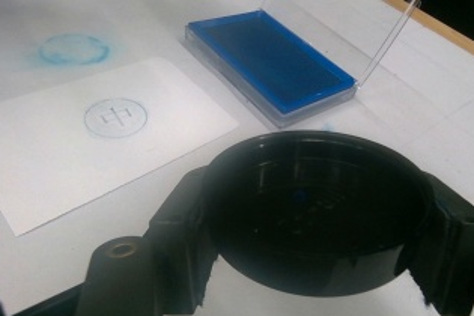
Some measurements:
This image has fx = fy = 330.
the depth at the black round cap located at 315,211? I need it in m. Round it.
0.11 metres
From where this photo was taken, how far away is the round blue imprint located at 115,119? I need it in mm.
219 millimetres
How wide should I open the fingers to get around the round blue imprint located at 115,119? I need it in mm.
39 millimetres
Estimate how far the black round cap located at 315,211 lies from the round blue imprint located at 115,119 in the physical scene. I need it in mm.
170 millimetres
